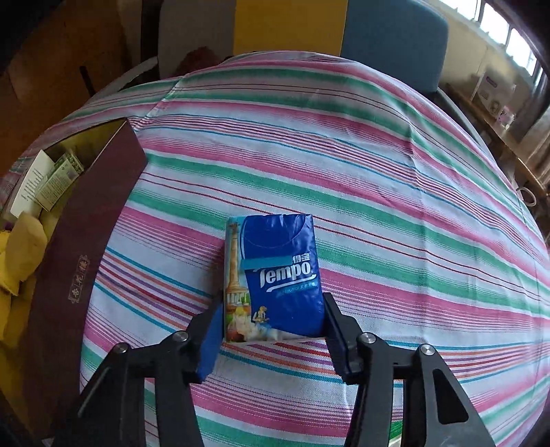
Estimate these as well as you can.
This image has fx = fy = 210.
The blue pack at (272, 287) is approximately 4.9 centimetres in width.
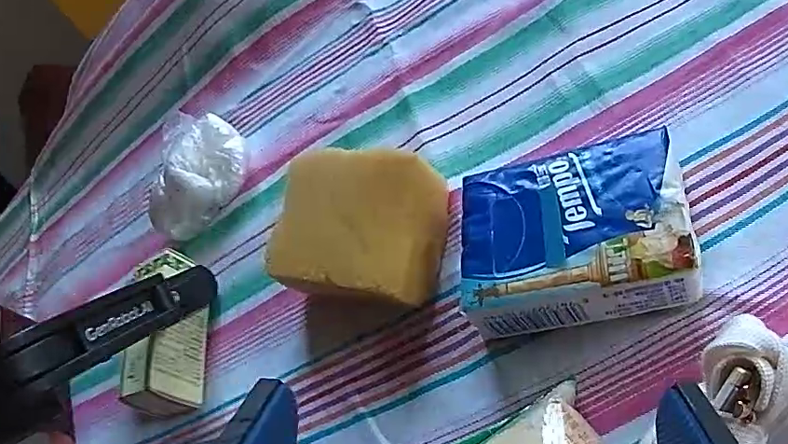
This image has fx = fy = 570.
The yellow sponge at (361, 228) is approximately 6.5 centimetres in width.
